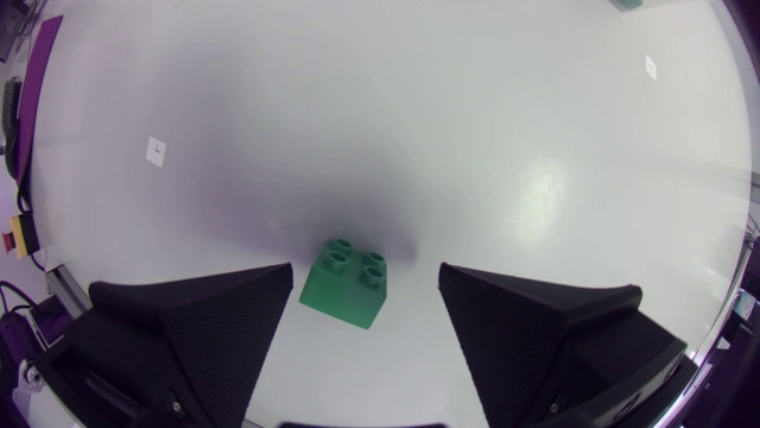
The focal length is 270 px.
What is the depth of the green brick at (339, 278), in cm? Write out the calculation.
True size ≈ 3.1 cm
Opposite edges: (311, 267), (385, 298)
Size in pixels = √((385 - 311)² + (298 - 267)²) = 80 px
Depth = focal length × true size / size in pixels = 270 × 3.1 / 80 = 10.5 cm
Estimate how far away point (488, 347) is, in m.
0.07
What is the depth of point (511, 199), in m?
0.12
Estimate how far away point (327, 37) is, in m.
0.11
